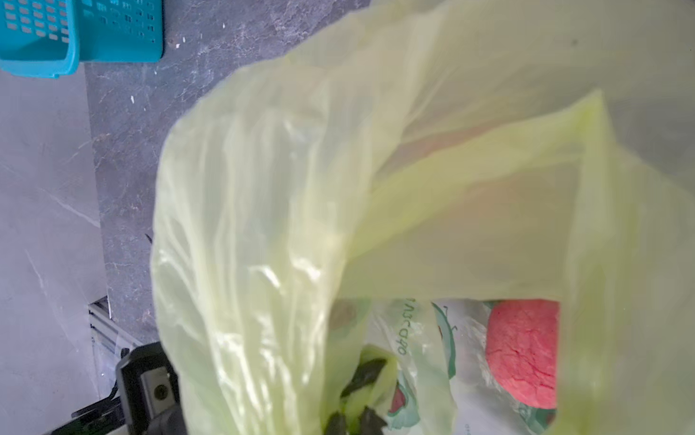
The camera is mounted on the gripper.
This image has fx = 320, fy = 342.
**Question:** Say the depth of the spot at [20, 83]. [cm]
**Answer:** Depth: 55.5 cm.

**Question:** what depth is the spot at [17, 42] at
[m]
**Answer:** Roughly 0.463 m.

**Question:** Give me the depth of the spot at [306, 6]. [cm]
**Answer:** I'd say 30.0 cm.

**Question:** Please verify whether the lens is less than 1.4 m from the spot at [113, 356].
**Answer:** Yep.

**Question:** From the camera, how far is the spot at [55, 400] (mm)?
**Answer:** I'd say 637 mm.

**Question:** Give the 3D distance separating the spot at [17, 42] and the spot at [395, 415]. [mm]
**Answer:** I'd say 643 mm.

